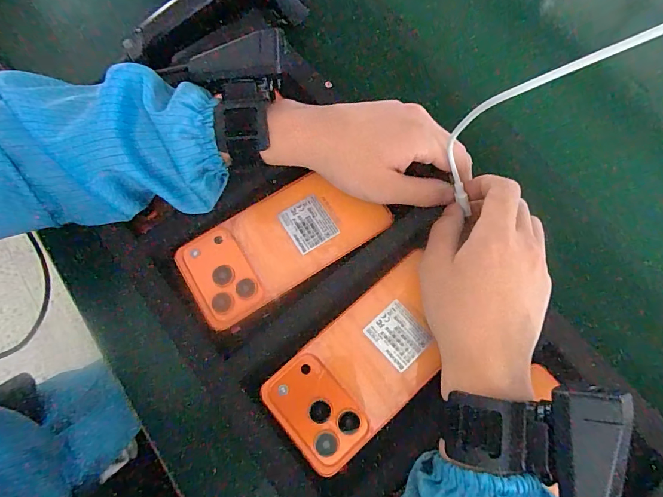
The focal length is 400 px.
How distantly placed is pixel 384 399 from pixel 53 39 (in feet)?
1.82

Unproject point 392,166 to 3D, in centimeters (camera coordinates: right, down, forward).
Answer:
(4.2, -5.6, 27.3)

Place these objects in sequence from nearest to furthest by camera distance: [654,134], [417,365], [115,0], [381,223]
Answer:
[417,365]
[381,223]
[115,0]
[654,134]

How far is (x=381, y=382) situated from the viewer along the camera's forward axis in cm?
28.0

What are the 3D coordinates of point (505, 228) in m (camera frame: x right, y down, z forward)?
(0.104, -0.012, 0.238)

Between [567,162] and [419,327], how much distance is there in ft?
1.78

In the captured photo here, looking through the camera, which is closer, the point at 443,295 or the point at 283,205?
the point at 443,295

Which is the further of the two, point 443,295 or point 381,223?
point 381,223

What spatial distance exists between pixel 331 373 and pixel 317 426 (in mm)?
36

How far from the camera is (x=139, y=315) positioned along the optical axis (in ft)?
1.09

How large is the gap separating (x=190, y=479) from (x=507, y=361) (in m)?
0.25

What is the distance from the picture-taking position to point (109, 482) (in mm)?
374

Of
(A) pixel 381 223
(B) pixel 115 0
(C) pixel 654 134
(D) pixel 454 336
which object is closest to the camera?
(D) pixel 454 336

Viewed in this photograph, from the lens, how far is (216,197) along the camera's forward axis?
30.2cm

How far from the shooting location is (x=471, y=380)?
224 millimetres

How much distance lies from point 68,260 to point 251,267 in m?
0.15

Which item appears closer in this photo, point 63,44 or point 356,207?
point 356,207

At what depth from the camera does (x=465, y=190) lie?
0.29 meters

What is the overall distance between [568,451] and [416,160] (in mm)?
191

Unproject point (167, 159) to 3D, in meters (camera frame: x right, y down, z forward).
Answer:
(-0.116, -0.063, 0.280)

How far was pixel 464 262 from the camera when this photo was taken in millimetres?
242

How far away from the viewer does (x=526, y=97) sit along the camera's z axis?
652 millimetres

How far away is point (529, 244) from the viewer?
24.1cm
